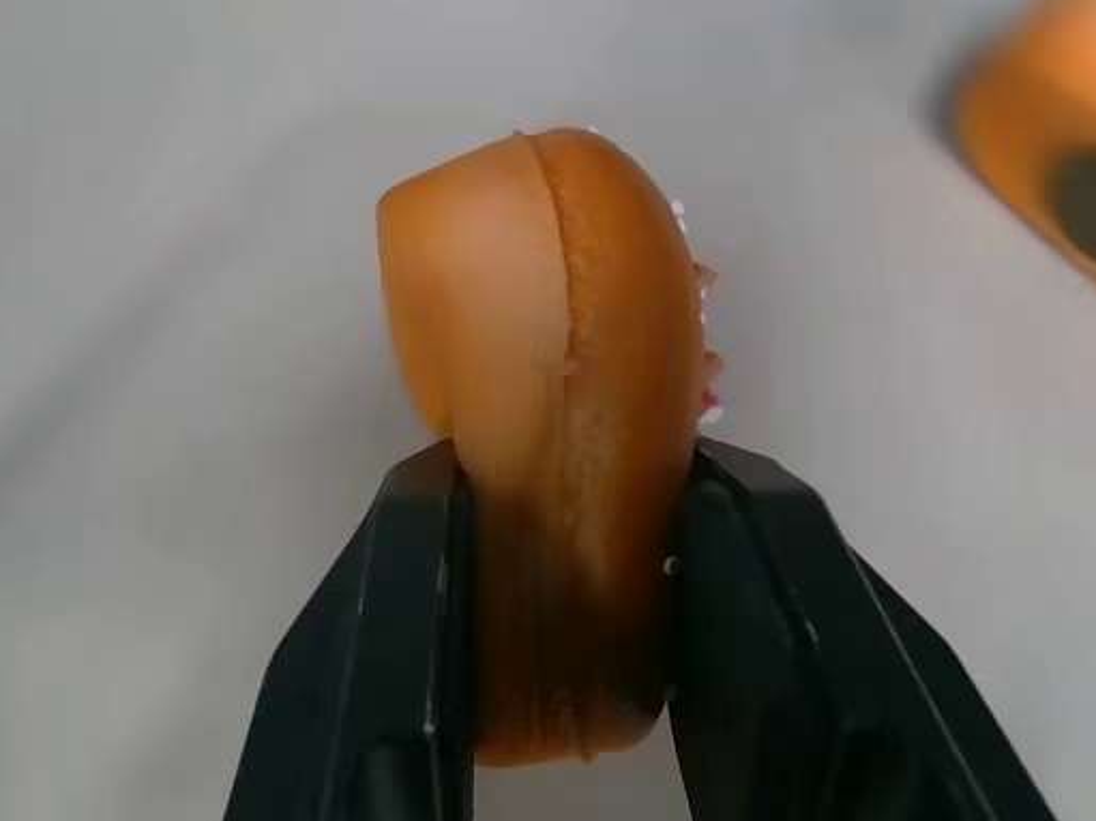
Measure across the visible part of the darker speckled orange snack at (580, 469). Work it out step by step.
Real size ~ 6.2 cm
Edge pixels: (511, 137), (638, 741)
Size in the image = sqrt((638 - 511)**2 + (741 - 137)**2) = 617 px
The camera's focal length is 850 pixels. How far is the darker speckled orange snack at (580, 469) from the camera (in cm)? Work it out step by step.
Depth = focal length * real size / size in the image = 850 * 6.2 / 617 = 8.5 cm
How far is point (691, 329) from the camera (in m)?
0.082
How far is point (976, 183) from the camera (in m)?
0.158
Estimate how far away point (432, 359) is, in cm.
8.8
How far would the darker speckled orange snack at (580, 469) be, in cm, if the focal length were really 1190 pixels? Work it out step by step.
Depth = focal length * real size / size in the image = 1190 * 6.2 / 617 = 12.0 cm
